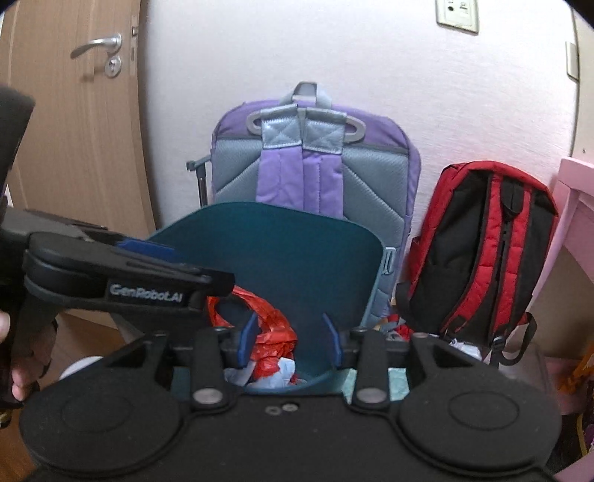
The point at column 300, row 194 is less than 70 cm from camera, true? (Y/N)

Y

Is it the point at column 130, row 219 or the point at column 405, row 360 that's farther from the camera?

the point at column 130, row 219

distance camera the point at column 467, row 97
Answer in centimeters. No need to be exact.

35 cm

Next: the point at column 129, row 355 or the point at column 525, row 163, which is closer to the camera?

the point at column 129, row 355

